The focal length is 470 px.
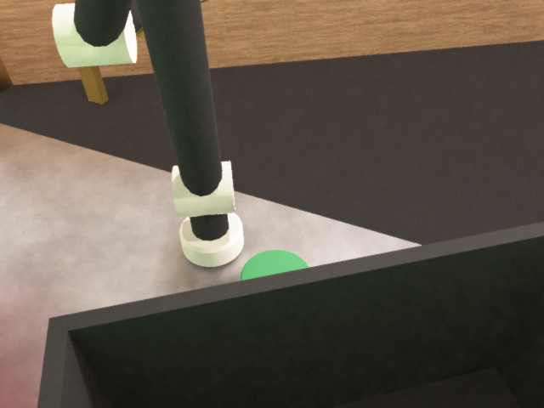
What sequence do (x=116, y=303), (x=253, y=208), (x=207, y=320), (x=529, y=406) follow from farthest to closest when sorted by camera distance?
(x=253, y=208) > (x=116, y=303) > (x=529, y=406) > (x=207, y=320)

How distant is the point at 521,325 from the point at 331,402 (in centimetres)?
19.7

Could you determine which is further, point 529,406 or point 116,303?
point 116,303

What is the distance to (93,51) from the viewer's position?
479 mm

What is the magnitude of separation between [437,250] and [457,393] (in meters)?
0.227

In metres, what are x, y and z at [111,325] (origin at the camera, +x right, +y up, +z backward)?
(-0.104, -0.078, -0.304)

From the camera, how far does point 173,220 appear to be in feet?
2.219

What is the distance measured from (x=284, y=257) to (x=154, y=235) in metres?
0.258

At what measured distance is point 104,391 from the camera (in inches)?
14.07

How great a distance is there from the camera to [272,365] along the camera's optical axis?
1.276 feet

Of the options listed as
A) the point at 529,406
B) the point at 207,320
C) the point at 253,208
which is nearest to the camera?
the point at 207,320

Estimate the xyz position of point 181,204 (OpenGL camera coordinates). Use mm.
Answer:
(-105, 0, -543)

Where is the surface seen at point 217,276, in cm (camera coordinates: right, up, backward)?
(-7.0, -9.3, -60.2)

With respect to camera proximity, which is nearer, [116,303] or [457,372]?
[457,372]

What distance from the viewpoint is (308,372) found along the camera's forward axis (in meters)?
0.413

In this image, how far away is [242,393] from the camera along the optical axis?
412 mm

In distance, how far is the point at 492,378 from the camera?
49.4cm

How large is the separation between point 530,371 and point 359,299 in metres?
0.222

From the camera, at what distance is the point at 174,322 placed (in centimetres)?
31.8

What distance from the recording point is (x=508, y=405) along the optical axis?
474 mm

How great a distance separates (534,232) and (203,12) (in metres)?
2.644

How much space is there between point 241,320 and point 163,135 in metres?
2.182
